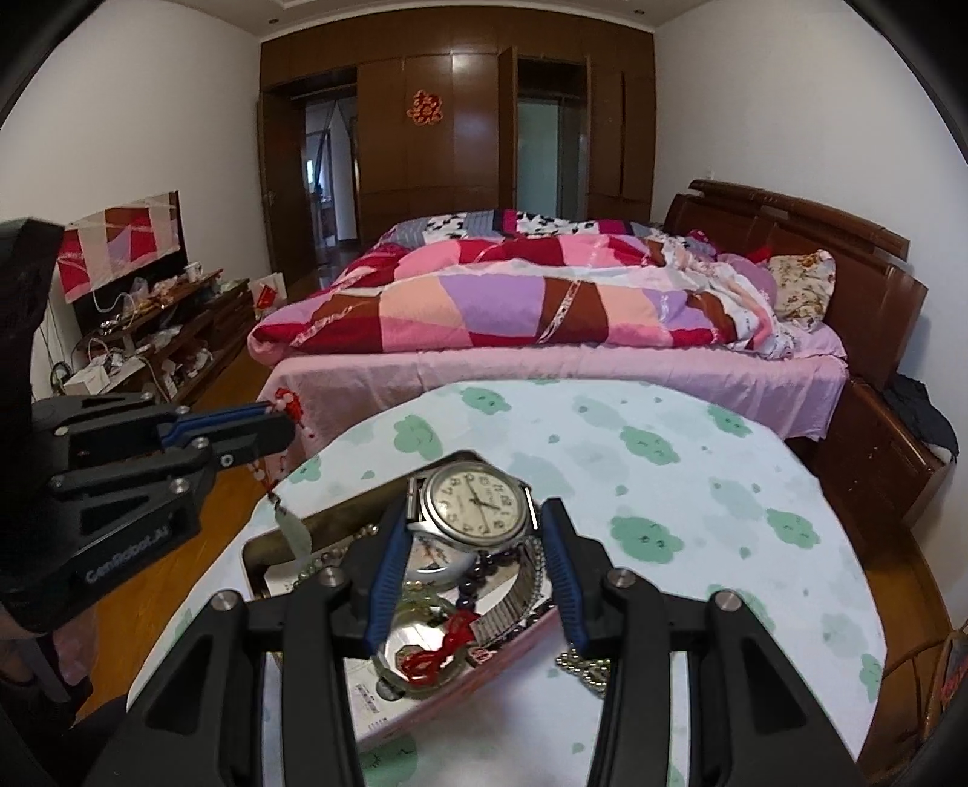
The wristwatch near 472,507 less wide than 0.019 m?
No
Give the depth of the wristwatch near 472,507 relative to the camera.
4.5 in, roughly.
